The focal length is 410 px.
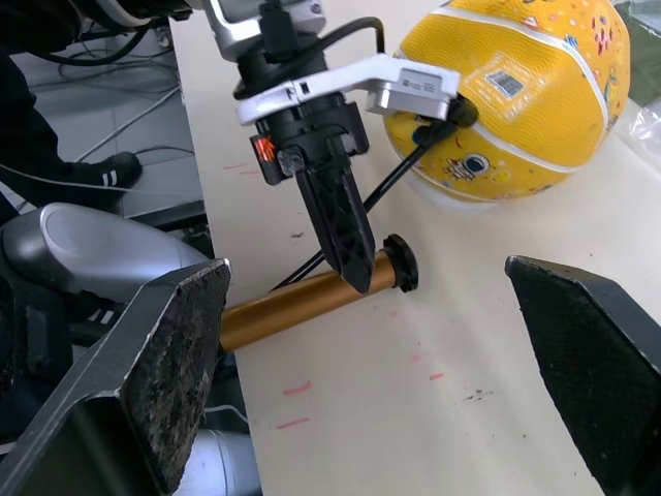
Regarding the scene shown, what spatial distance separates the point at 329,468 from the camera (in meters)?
0.253

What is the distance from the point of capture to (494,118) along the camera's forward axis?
256 mm

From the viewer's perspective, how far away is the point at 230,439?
17.43 inches

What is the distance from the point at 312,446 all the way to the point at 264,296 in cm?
10.3

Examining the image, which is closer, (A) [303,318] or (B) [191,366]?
(B) [191,366]

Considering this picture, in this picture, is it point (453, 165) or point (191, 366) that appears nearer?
point (191, 366)

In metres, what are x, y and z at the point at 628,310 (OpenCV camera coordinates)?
(0.052, 0.012, 0.069)

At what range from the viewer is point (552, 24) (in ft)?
0.762

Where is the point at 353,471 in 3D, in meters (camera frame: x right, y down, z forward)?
(0.016, 0.144, 0.252)

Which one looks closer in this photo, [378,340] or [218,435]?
[378,340]

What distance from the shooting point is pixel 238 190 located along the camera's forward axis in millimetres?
355

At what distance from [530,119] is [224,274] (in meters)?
0.229

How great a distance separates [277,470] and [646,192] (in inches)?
15.69

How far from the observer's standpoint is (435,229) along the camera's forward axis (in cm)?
34.1

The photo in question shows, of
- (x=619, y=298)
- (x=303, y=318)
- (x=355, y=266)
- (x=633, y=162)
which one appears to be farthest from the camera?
(x=633, y=162)

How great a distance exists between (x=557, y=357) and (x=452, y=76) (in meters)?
0.178

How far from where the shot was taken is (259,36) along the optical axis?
0.201 m

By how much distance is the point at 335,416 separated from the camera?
10.54 inches

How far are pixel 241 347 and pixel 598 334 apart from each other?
0.780ft

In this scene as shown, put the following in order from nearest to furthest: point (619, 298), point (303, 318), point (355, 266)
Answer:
point (619, 298), point (355, 266), point (303, 318)

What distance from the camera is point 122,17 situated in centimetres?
26.5

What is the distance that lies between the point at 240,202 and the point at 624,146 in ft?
1.257

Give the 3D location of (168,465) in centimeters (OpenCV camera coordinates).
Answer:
(-2.6, 3.7, 6.6)
